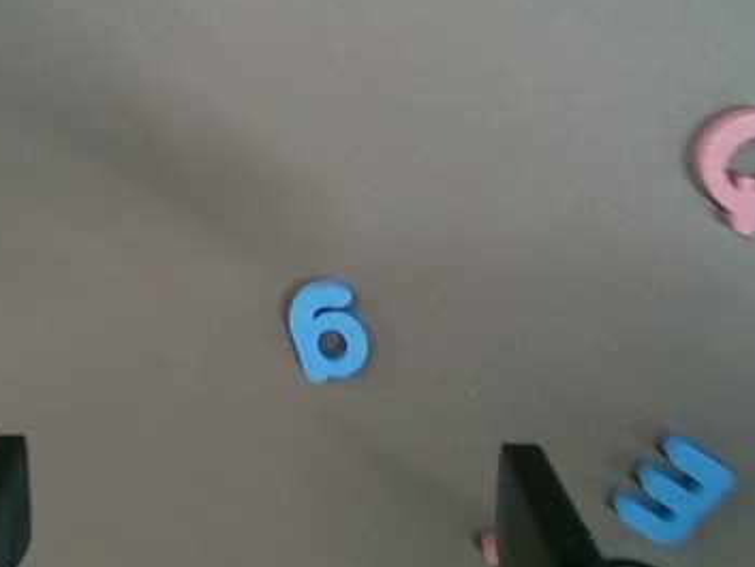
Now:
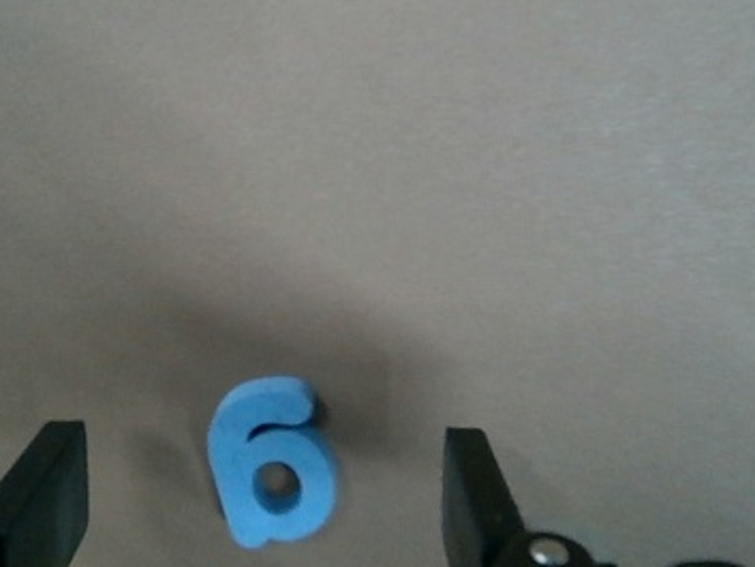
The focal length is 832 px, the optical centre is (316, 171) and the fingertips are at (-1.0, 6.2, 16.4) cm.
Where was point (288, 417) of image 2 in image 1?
[337, 303]
